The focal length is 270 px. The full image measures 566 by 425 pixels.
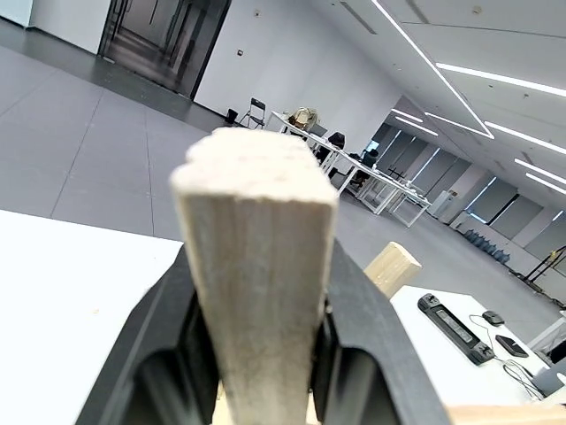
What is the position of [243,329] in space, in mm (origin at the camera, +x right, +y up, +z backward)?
(-8, -25, -62)

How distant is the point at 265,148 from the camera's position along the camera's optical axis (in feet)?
0.222

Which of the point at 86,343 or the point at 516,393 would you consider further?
the point at 516,393

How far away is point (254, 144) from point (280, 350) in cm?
5.1

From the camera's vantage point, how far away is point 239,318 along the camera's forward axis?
0.199 ft

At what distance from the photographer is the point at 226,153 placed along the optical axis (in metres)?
0.063

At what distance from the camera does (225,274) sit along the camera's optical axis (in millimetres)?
58

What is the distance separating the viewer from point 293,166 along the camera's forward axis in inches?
2.46

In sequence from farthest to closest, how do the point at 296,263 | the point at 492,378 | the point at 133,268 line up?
the point at 492,378 → the point at 133,268 → the point at 296,263

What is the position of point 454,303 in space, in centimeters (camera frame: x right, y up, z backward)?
(60.4, -28.2, -91.2)

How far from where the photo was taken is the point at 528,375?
2.509ft

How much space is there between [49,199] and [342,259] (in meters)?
1.693

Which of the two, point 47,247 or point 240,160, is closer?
point 240,160

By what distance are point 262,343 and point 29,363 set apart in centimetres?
29.3

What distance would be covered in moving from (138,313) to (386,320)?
5.6 cm

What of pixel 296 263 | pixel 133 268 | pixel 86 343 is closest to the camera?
pixel 296 263

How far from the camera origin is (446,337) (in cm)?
70.6

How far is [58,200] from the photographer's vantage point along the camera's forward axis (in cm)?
134.7

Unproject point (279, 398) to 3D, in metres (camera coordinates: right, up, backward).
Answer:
(0.001, -0.048, -0.073)

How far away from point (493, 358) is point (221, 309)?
914 millimetres

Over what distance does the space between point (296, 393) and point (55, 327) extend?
1.009 feet

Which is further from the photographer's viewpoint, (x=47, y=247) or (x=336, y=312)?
(x=47, y=247)

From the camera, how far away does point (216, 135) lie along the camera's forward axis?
7.1 centimetres
